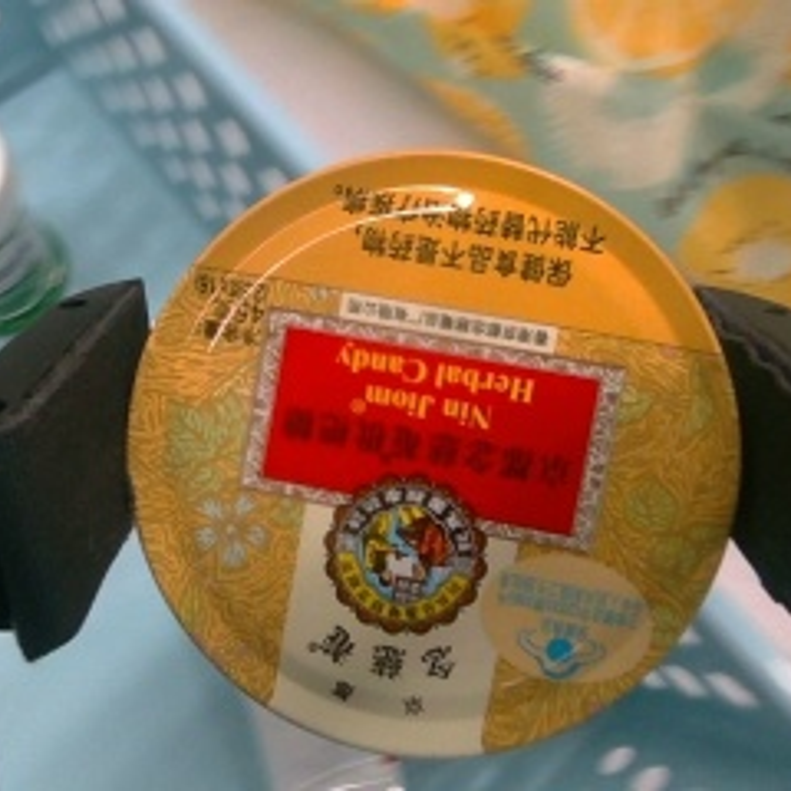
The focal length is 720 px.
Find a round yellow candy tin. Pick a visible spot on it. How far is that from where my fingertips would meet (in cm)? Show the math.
Where the fingertips would meet: pixel (397, 364), depth ≈ 10.8 cm
Round yellow candy tin: pixel (436, 433), depth ≈ 7.4 cm
Ahead = object depth - fingertip depth = 7.4 - 10.8 = -3.4 cm
Right of the fingertips ≈ 0.3 cm
Down from the fingertips ≈ 0.9 cm
Distance = √(ahead² + right² + down²) = √((-3.4)² + 0.3² + 0.9²) = 3.5 cm
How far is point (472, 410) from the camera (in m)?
0.073
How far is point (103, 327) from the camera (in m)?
0.082
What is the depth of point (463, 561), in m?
0.073
